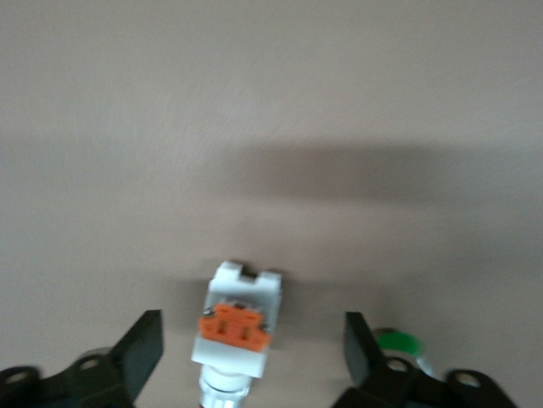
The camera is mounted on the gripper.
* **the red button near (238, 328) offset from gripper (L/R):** 7 millimetres left
